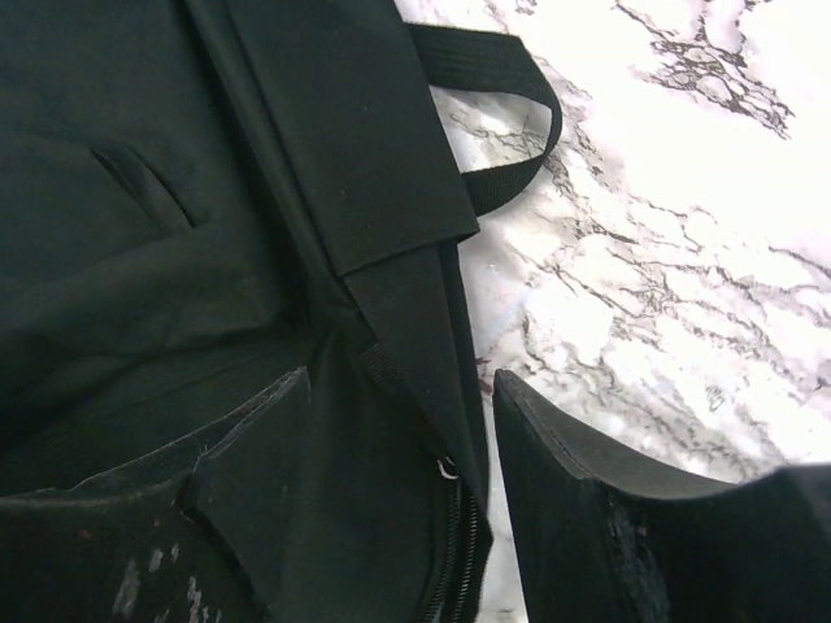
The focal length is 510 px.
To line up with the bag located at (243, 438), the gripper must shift left.
